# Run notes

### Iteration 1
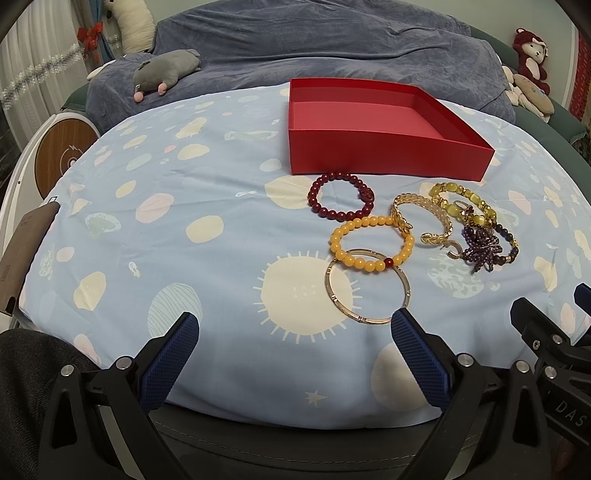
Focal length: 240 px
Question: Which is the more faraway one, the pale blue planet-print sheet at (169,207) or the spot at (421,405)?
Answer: the pale blue planet-print sheet at (169,207)

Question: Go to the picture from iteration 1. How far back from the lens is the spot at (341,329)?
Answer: about 13.6 centimetres

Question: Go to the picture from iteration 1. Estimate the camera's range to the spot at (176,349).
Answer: about 8.2 centimetres


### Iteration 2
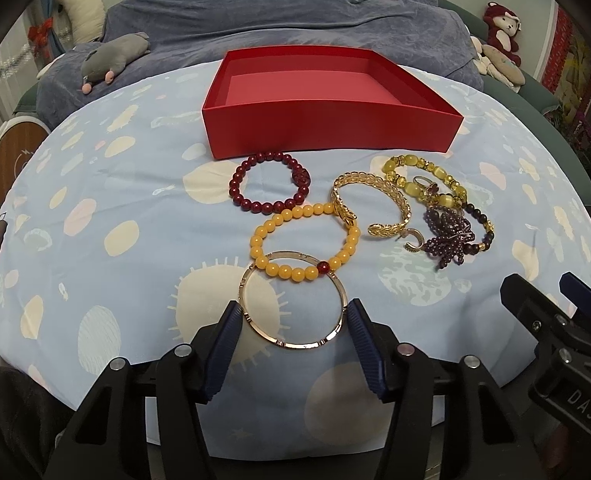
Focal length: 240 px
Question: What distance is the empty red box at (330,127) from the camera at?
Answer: about 17.7 centimetres

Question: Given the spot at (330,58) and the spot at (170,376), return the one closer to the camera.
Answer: the spot at (170,376)

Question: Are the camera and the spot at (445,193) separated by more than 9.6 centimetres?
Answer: yes


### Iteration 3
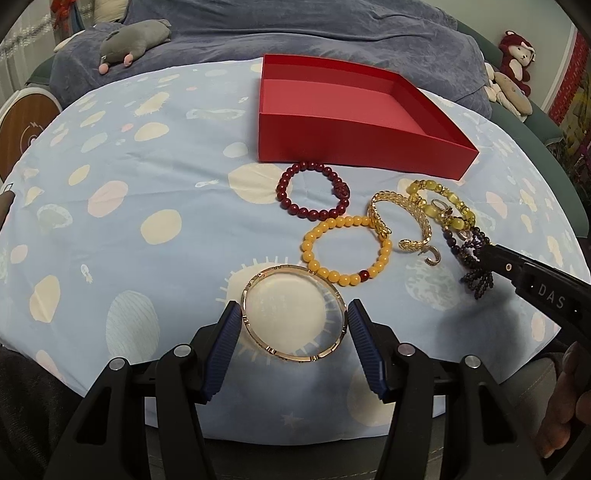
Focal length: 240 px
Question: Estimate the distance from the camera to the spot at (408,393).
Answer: about 5.3 centimetres

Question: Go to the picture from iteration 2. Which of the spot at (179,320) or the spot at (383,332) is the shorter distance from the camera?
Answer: the spot at (383,332)

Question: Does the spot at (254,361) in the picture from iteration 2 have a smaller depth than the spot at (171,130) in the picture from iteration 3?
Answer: yes

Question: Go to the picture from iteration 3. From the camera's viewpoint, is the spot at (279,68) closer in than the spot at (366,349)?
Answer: no

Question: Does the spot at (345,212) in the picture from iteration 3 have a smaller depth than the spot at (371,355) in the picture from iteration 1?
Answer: no

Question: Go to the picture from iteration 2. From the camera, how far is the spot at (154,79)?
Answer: about 35.7 centimetres

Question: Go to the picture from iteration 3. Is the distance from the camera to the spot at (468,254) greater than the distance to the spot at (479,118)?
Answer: no

